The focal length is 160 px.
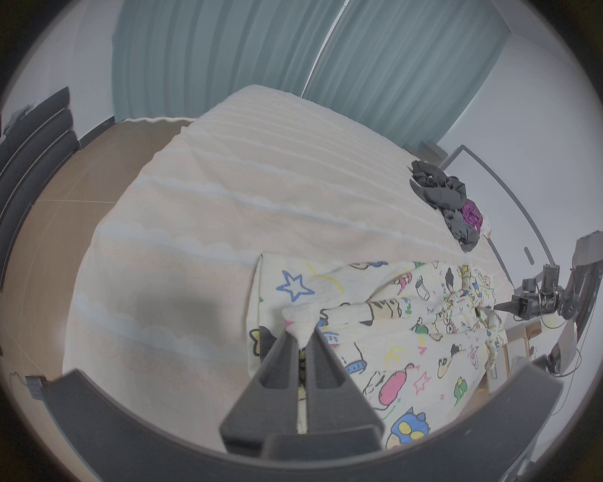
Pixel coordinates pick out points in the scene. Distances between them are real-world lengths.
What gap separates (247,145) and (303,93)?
1.24 m

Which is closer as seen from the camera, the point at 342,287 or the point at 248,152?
the point at 342,287

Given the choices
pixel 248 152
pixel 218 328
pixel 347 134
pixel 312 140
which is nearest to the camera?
pixel 218 328

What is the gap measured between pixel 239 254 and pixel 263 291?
0.05 m

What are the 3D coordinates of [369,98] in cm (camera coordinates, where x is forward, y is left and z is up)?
(104.8, -59.3, 122.7)

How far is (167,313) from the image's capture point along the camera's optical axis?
8.8cm

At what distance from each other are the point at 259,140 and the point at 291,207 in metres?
0.18

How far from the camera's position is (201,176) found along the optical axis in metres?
0.17

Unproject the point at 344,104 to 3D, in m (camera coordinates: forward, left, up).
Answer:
(1.101, -0.372, 1.156)

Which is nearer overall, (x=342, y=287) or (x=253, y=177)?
(x=342, y=287)

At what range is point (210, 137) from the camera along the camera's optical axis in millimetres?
235

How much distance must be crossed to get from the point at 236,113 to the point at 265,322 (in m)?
0.48

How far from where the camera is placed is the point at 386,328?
11.7 cm

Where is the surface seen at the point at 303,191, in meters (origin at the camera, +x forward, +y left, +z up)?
(0.227, -0.004, 0.071)

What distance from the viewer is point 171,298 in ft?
0.31

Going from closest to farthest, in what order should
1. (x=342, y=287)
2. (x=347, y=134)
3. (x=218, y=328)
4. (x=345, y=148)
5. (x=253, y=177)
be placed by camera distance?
(x=218, y=328)
(x=342, y=287)
(x=253, y=177)
(x=345, y=148)
(x=347, y=134)

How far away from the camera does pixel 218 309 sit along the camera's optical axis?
0.348 ft

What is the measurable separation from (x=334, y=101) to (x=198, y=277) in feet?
5.15

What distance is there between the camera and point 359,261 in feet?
0.61

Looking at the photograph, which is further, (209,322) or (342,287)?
(342,287)

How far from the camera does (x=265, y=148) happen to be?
26.5 cm

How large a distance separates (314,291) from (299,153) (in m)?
0.27

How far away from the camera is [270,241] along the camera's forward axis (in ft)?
0.52
